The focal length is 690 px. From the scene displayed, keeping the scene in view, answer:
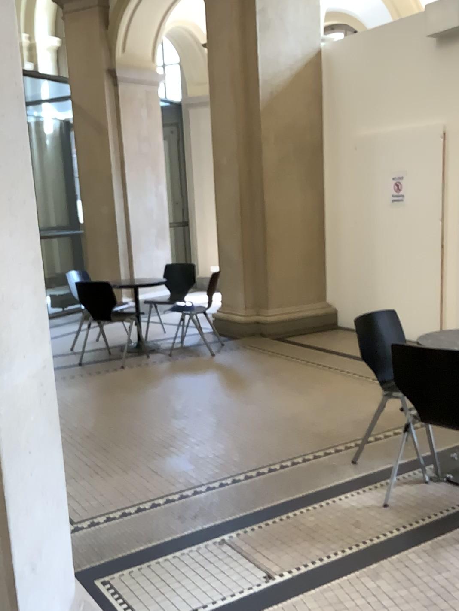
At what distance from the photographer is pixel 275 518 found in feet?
10.5

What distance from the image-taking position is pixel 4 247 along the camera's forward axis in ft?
5.42

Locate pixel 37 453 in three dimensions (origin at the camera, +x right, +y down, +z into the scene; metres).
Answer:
(-0.51, 0.39, 1.81)

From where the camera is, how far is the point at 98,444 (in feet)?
14.3

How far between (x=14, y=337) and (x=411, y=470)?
8.49 ft

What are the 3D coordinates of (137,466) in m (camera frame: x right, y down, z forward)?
(-0.53, 0.93, 3.94)

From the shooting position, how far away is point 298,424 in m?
4.47

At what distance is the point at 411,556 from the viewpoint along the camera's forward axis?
9.08ft

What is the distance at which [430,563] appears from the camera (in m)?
2.71

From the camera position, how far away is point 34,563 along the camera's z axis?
67.6 inches

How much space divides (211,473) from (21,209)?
235 centimetres

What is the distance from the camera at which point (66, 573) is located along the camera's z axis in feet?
6.59

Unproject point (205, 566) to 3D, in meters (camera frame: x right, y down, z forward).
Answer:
(-0.10, 1.07, 2.79)

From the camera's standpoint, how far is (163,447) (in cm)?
422
